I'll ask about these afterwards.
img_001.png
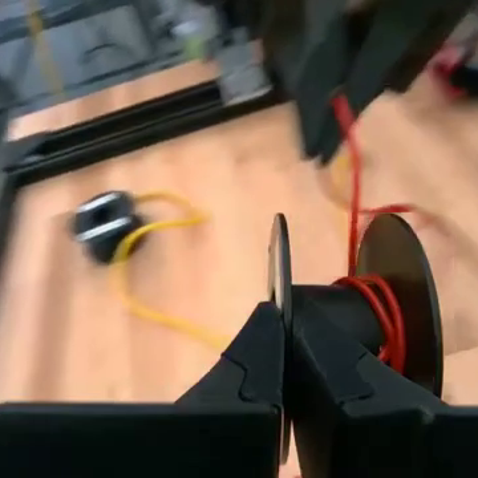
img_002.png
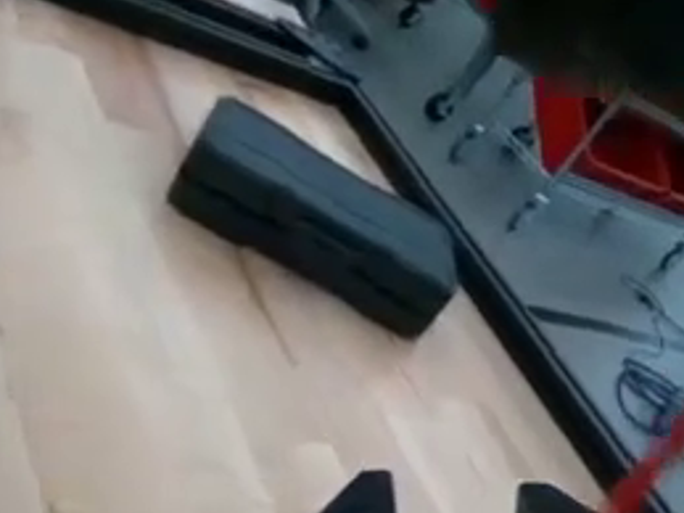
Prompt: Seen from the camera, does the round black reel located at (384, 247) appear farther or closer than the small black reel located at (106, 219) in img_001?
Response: closer

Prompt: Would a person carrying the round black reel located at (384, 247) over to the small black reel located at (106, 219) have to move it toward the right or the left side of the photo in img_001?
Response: left

